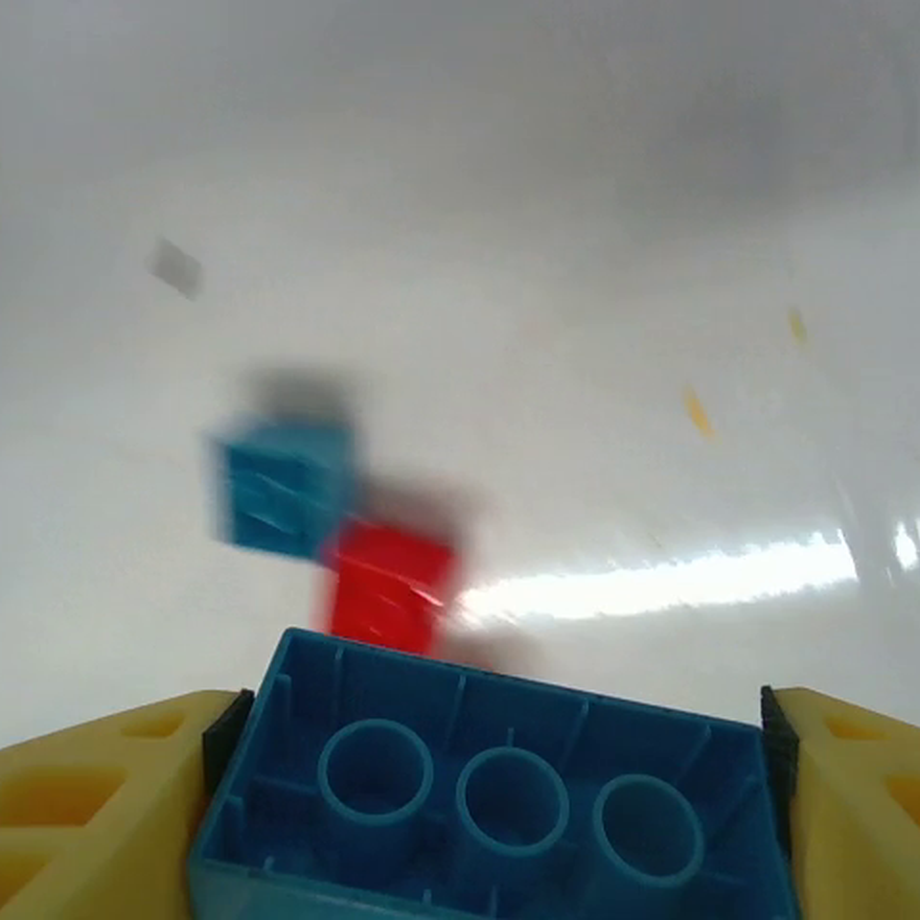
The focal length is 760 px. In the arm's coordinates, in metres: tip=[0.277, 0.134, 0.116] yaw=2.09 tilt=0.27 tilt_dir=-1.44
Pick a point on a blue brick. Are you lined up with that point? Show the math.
Blue brick: pixel (397, 784)
Where the gripper would land: (499, 729)
Gap right in the image ≈ -0.009 m
Gap up in the image ≈ 0.000 m
Image right, in the arm's axes = (cos(yaw), sin(yaw)) = (cos(2.09), sin(2.09)) = (-0.496, 0.868)
Image up, in the arm's axes = (-sin(yaw), cos(yaw)) = (-0.868, -0.496)
Move = gap right * image right + gap up * image up = -0.009 * (-0.496, 0.868) + 0.000 * (-0.868, -0.496) = (0.004, -0.008) m
Target = tip + move = (0.277, 0.134) + (0.004, -0.008) = (0.281, 0.126) m
Distance to move = sqrt(0.004^2 + (-0.008)^2) = 0.009 m
Lined up (within 0.02 m)? 0.009 < 0.02, so yes
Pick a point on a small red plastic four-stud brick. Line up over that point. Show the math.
Small red plastic four-stud brick: pixel (391, 585)
Where the gripper would land: (499, 729)
Gap right in the image ≈ -0.052 m
Gap up in the image ≈ -0.037 m (as if seen from straight overhead; perspective puts the point's pixel above the landing spot)
Image right, in the arm's axes = (cos(yaw), sin(yaw)) = (cos(2.09), sin(2.09)) = (-0.496, 0.868)
Image up, in the arm's axes = (-sin(yaw), cos(yaw)) = (-0.868, -0.496)
Move = gap right * image right + gap up * image up = -0.052 * (-0.496, 0.868) + (-0.037) * (-0.868, -0.496) = (0.058, -0.027) m
Target = tip + move = (0.277, 0.134) + (0.058, -0.027) = (0.335, 0.107) m
Distance to move = sqrt(0.058^2 + (-0.027)^2) = 0.064 m
Lined up to begin with (within 0.02 m)? 0.064 >= 0.02, so no
